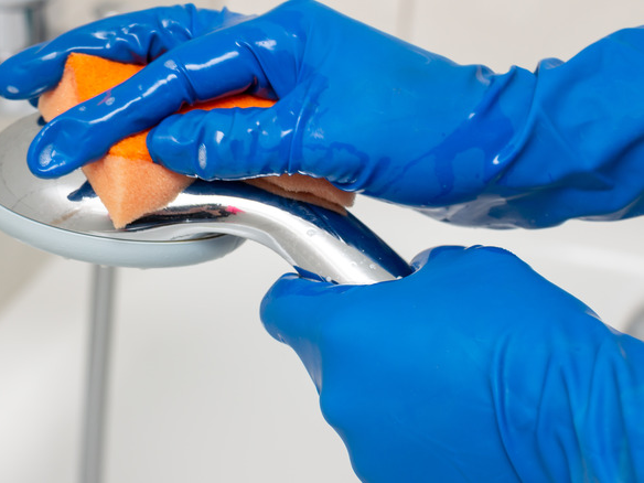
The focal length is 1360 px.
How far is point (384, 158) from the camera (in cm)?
51.1
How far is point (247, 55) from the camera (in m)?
0.514
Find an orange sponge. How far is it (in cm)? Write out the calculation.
Location: (135, 160)
Edge pixels: (40, 107), (342, 208)
Span in the image = √((342 - 40)² + (208 - 107)²) = 318 px
Physical span ≈ 12.0 cm
Depth = focal length · physical span / span in the image = 1360 · 12.0 / 318 = 51.3 cm
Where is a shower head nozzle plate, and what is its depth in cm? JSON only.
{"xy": [72, 213], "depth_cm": 51.2}
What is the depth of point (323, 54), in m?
0.521
